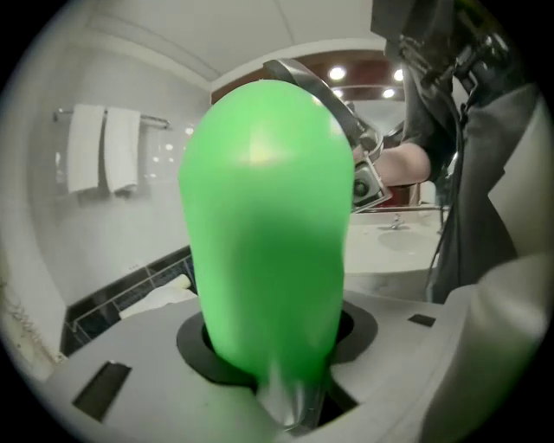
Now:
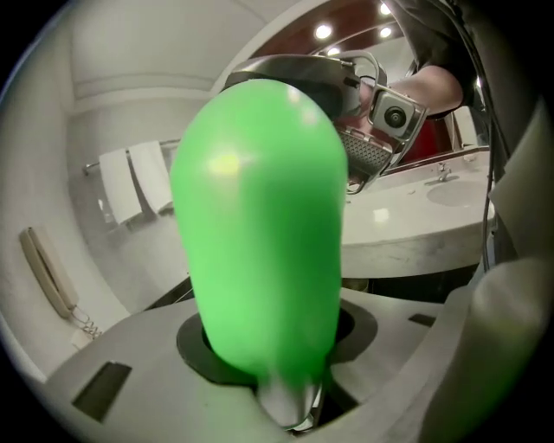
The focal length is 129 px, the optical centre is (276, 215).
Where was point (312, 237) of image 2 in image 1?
moved
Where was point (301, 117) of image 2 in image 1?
moved
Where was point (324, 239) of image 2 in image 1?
moved
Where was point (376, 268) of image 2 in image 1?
hidden
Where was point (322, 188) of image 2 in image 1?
moved
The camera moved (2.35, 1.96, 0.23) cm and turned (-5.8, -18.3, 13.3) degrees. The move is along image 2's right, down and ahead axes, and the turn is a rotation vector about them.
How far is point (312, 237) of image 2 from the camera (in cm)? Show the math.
Same point in image 1: it moved, so can't triangulate
Estimated depth ≈ 4.8 cm
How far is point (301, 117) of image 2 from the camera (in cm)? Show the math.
Same point in image 1: it moved, so can't triangulate
Estimated depth ≈ 4.6 cm
